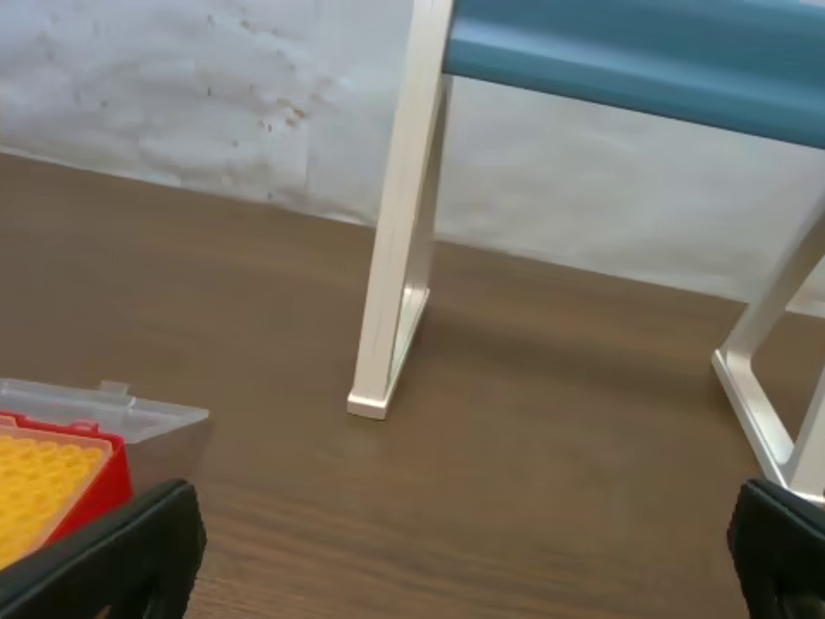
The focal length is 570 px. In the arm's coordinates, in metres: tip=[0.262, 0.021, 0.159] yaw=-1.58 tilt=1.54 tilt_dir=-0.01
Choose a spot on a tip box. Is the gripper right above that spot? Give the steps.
Tip box: pixel (6, 473)
Where the gripper would land: below the picture
Offset right in the picture: about -0.164 m
Offset up in the picture: about 0.081 m
Picture right, in the arm's axes = (cos(yaw), sin(yaw)) = (cos(-1.58), sin(-1.58)) = (-0.009, -1.000)
Picture up, in the arm's axes = (-sin(yaw), cos(yaw)) = (1.000, -0.009)
Move = offset right * picture right + offset up * picture up = -0.164 * (-0.009, -1.000) + 0.081 * (1.000, -0.009) = (0.082, 0.163) m
New position = tip + move = (0.262, 0.021) + (0.082, 0.163) = (0.344, 0.184) m
Length of the move = sqrt(0.082^2 + 0.163^2) = 0.182 m
Lined up (within 0.02 m)? 0.182 >= 0.02, so no
